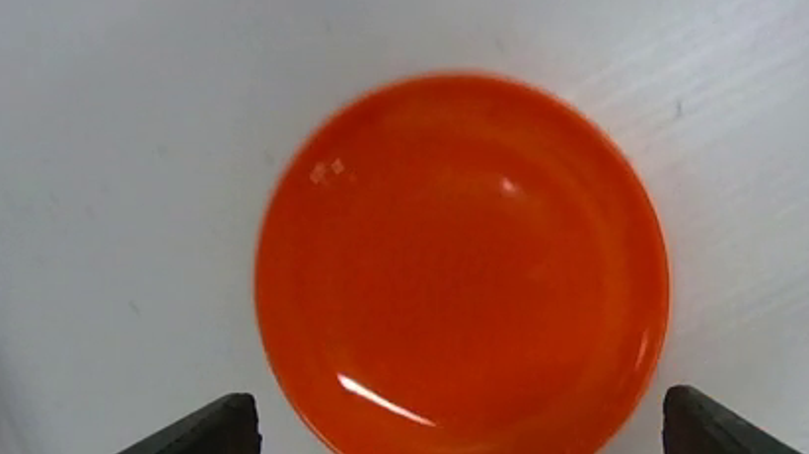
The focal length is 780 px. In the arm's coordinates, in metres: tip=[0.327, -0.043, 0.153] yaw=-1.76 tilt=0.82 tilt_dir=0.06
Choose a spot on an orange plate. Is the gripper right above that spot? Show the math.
Orange plate: at (464, 261)
Where the gripper would land: (569, 331)
Gap right in the image ≈ -0.036 m
Gap up in the image ≈ 0.025 m
Image right, in the arm's axes = (cos(yaw), sin(yaw)) = (cos(-1.76), sin(-1.76)) = (-0.188, -0.982)
Image up, in the arm's axes = (-sin(yaw), cos(yaw)) = (0.982, -0.188)
Move = gap right × image right + gap up × image up = -0.036 × (-0.188, -0.982) + 0.025 × (0.982, -0.188) = (0.031, 0.031) m
New position = tip + move = (0.327, -0.043) + (0.031, 0.031) = (0.358, -0.012) m
Length of the move = √(0.031² + 0.031²) = 0.044 m
Lined up (within 0.02 m)? 0.044 ≥ 0.02, so no
